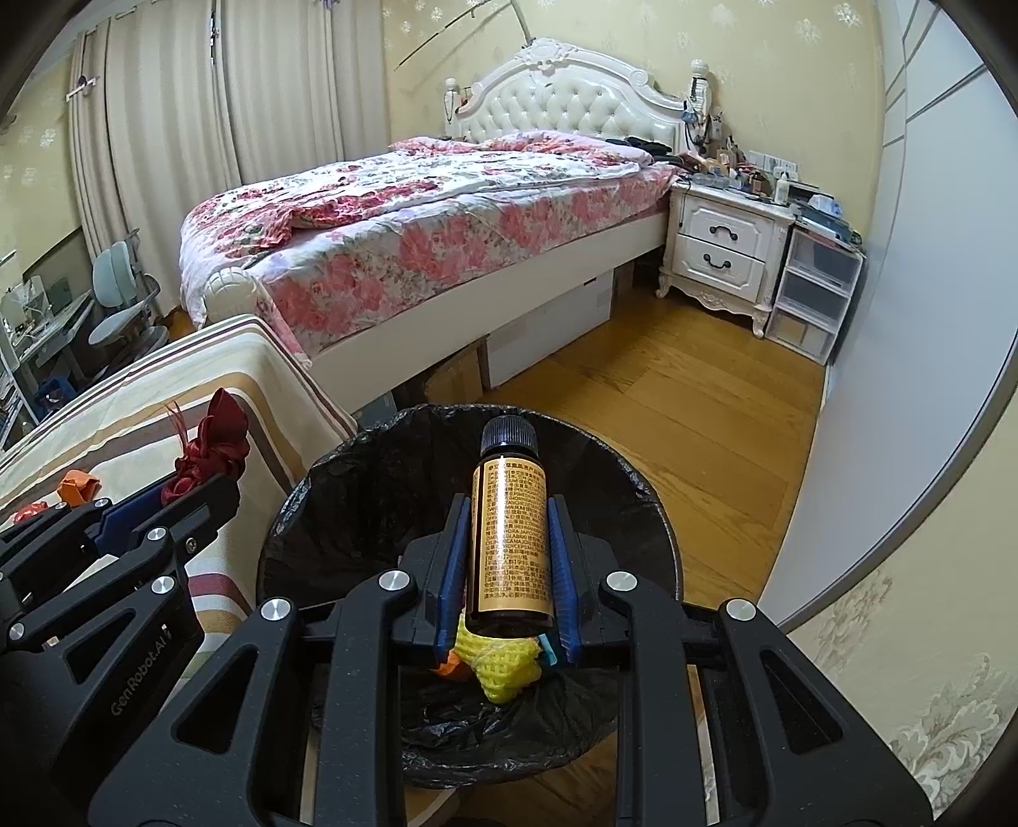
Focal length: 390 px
nearer the camera, the brown bottle at (510, 572) or the white nightstand at (726, 248): The brown bottle
the brown bottle at (510, 572) grip opening: 21 millimeters
spatial distance the white nightstand at (726, 248) to the brown bottle at (510, 572): 1666 millimeters
